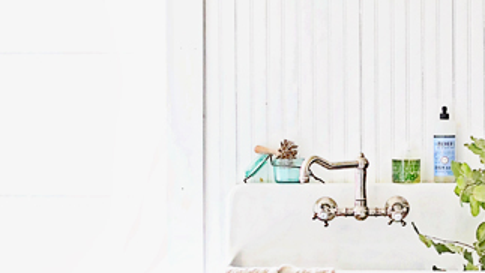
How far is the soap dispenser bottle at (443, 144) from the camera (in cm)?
393.8
